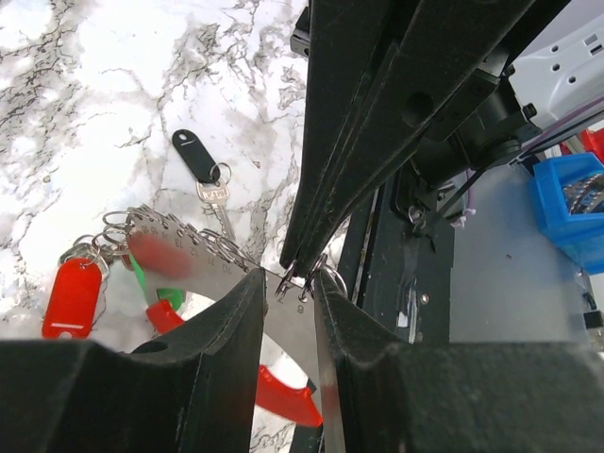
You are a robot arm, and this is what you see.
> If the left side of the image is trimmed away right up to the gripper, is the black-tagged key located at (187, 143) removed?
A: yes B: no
A
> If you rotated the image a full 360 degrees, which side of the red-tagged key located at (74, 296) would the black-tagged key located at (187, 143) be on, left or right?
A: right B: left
A
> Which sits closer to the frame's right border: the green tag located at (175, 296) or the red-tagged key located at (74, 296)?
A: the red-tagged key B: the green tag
B
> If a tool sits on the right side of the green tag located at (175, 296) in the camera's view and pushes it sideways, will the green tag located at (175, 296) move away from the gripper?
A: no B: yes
B
